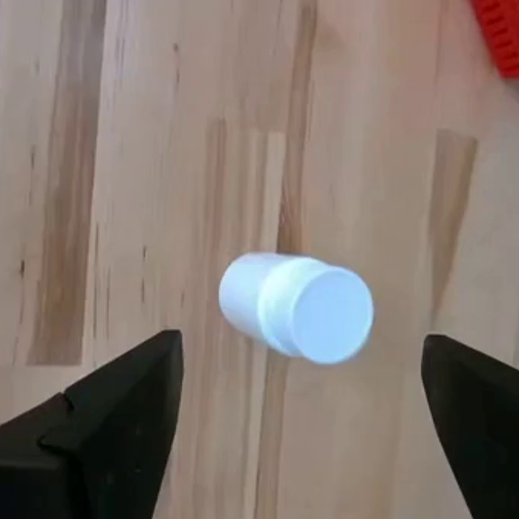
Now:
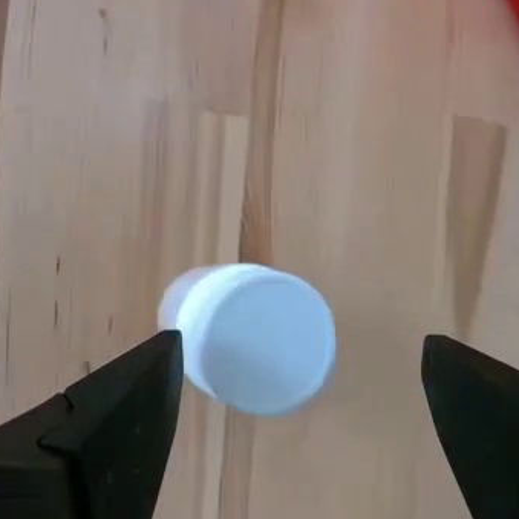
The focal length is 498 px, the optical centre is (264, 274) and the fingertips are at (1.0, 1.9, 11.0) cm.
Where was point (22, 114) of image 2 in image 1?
[115, 133]
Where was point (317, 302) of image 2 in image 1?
[363, 290]
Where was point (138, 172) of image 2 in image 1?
[203, 178]
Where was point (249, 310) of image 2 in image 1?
[319, 295]
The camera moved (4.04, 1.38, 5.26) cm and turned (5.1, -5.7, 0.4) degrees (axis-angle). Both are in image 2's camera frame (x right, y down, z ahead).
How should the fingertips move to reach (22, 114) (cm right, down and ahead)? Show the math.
Same point in image 1: (115, 133)
Lens distortion: small
Without the rotation = (115, 133) rotated by (-5.1, 5.7, -0.4) degrees = (169, 183)
Disparity in x = 169 - 22 = 147 px
Pixels from centre = 169 - 264 = -95 px
Depth = (focal length × move right - pixels from centre × move ahead) / disparity = (498 × 4.04 - (-95) × 5.26) / 147 = (2011.92 - (-499.7)) / 147 = 2511.62 / 147 = 17.1 cm
Right of the camera = (x - centre x) × depth / focal length = (22 - 264) × 17.1 / 498 = -8.3 cm
Down from the camera = (y - centre y) × depth / focal length = (114 - 274) × 17.1 / 498 = -5.5 cm
Offset = (right, down, depth) - fingertips = (-8.3, -5.5, 17.1) - (1.0, 1.9, 11.0) = (-9.3, -7.4, 6.1) cm
Between the fingers? no
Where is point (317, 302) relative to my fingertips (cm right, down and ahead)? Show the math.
Same point in image 1: (363, 290)
Lens distortion: small
Without the rotation = (363, 290) rotated by (-5.1, 5.7, -0.4) degrees = (417, 335)
Disparity in x = 417 - 317 = 100 px
Pixels from centre = 417 - 264 = 153 px
Depth = (focal length × move right - pixels from centre × move ahead) / disparity = (498 × 4.04 - 153 × 5.26) / 100 = (2011.92 - 804.78) / 100 = 1207.14 / 100 = 12.1 cm
Right of the camera = (x - centre x) × depth / focal length = (317 - 264) × 12.1 / 498 = 1.3 cm
Down from the camera = (y - centre y) × depth / focal length = (302 - 274) × 12.1 / 498 = 0.7 cm
Offset = (right, down, depth) - fingertips = (1.3, 0.7, 12.1) - (1.0, 1.9, 11.0) = (0.3, -1.2, 1.1) cm
Between the fingers? maybe
